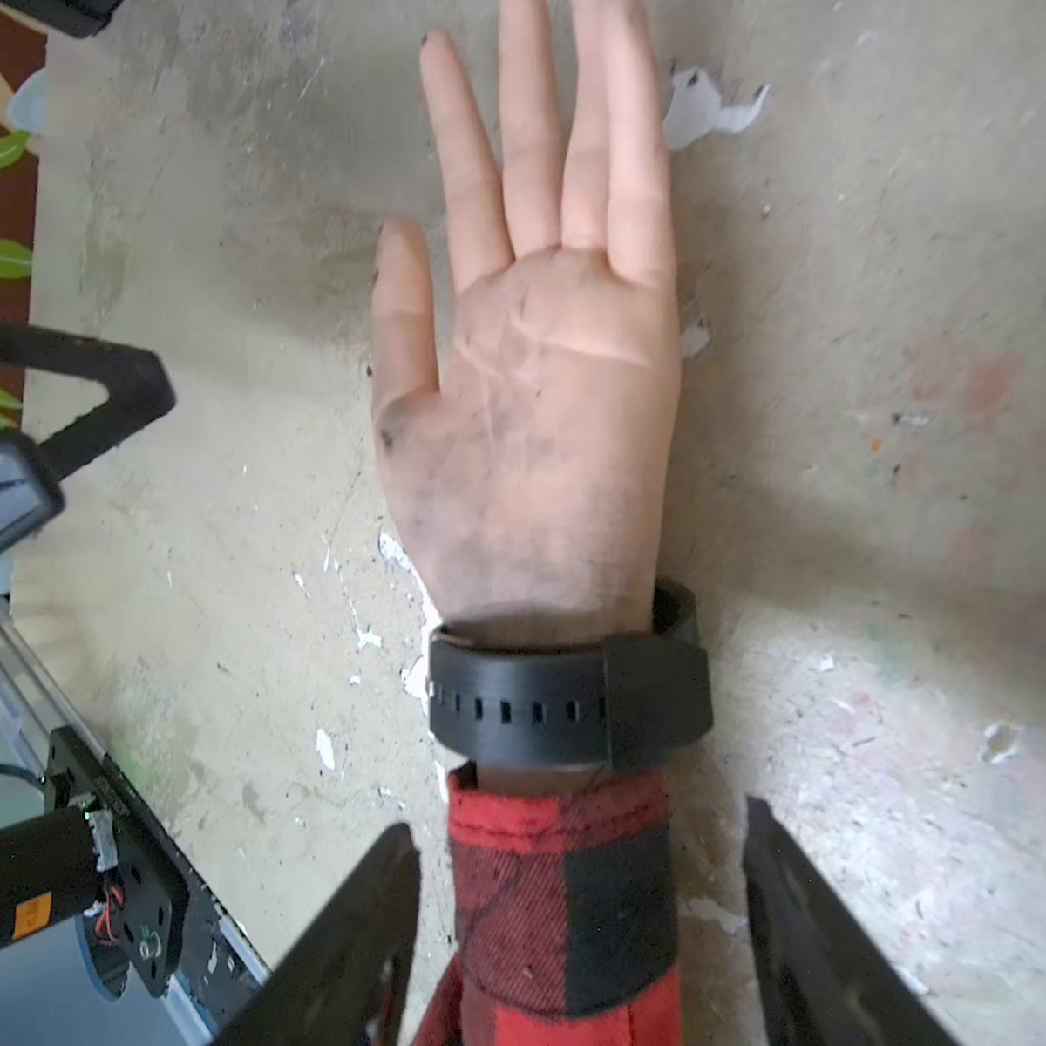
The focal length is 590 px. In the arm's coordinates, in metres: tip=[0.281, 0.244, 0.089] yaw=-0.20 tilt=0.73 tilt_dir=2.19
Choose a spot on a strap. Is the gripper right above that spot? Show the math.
Strap: pixel (560, 708)
Where the gripper would land: (741, 720)
Gap right in the picture ≈ -0.017 m
Gap up in the picture ≈ 0.016 m
Picture right, in the arm's axes = (cos(yaw), sin(yaw)) = (cos(-0.20), sin(-0.20)) = (0.980, -0.199)
Picture up, in the arm's axes = (-sin(yaw), cos(yaw)) = (0.199, 0.980)
Move = gap right × picture right + gap up × picture up = -0.017 × (0.980, -0.199) + 0.016 × (0.199, 0.980) = (-0.013, 0.019) m
New position = tip + move = (0.281, 0.244) + (-0.013, 0.019) = (0.268, 0.263) m
Length of the move = √((-0.013)² + 0.019²) = 0.023 m
Lined up (within 0.02 m)? 0.023 ≥ 0.02, so no
